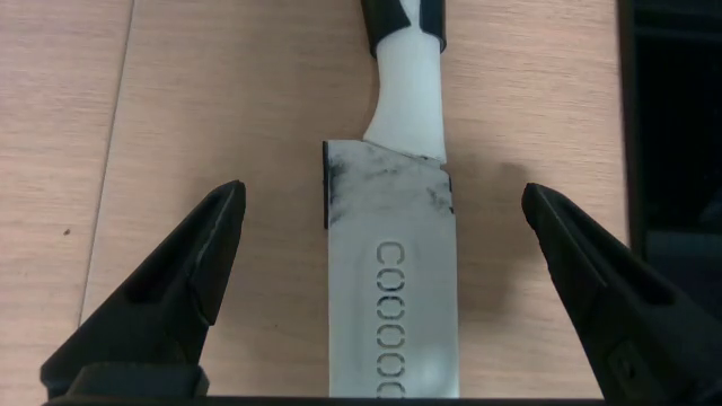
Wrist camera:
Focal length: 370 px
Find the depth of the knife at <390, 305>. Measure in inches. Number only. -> 4.5
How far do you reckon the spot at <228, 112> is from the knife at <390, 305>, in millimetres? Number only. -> 93
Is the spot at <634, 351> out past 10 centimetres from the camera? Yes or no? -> no
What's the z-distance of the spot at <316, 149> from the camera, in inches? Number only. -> 5.4
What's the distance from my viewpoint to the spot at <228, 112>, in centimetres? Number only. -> 14.0
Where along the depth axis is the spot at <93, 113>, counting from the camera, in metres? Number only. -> 0.138
